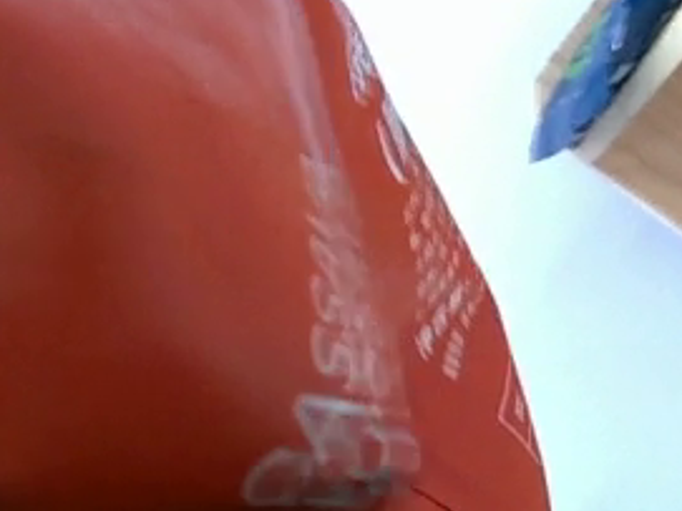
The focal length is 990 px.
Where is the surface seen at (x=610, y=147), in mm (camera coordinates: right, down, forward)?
(179, -71, 689)

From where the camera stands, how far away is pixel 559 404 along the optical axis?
0.82m

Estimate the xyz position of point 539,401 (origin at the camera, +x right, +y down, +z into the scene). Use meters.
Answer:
(0.164, 0.122, 0.824)

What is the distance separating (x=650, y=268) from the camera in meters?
0.83

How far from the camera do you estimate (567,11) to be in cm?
85.2

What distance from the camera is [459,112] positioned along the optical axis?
85.2cm

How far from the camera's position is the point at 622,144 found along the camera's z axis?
68.8 centimetres

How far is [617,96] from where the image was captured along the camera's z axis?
548 mm

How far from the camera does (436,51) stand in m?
0.86

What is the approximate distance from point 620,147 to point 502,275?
0.596ft

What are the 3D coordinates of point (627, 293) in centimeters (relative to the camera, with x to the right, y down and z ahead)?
(23.3, 3.2, 82.6)

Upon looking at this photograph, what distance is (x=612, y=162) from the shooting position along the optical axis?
688 mm

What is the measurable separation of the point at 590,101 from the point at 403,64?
0.33 metres

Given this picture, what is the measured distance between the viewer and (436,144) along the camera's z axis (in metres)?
0.85
